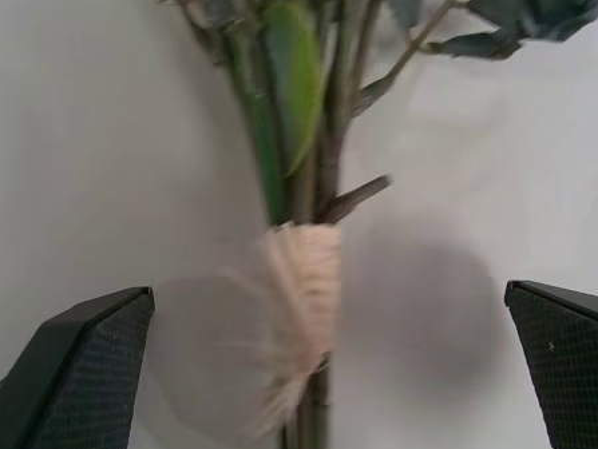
1. For this photo, is the spot at [274, 103] or the spot at [542, 20] closer to the camera?
the spot at [274, 103]
2. Judging from the image, how far is the spot at [566, 360] from the spot at [416, 247] in centimeters?
3.8 centimeters
3. For the spot at [569, 385] and the spot at [387, 253], whose distance to the camera is larger?
the spot at [387, 253]
